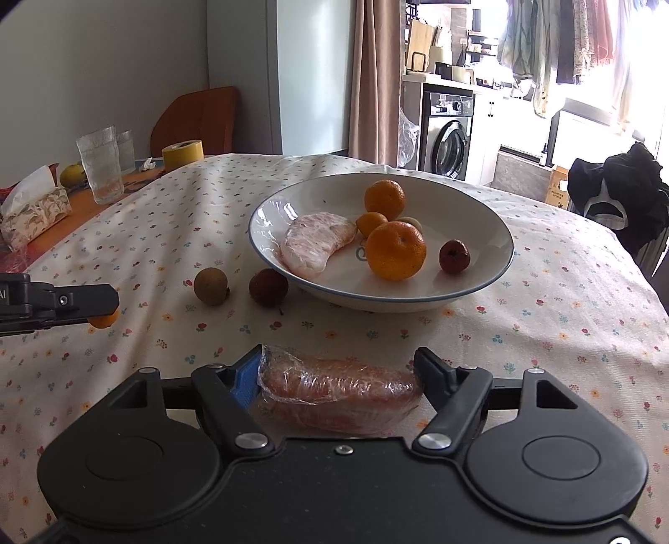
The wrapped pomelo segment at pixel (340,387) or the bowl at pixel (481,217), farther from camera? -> bowl
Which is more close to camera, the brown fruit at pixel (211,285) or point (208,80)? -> brown fruit at pixel (211,285)
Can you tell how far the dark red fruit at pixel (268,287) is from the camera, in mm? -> 198
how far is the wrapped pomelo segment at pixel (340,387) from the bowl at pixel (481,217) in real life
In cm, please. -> 20.7
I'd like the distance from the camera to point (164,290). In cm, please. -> 21.1
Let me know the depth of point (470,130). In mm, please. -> 1782
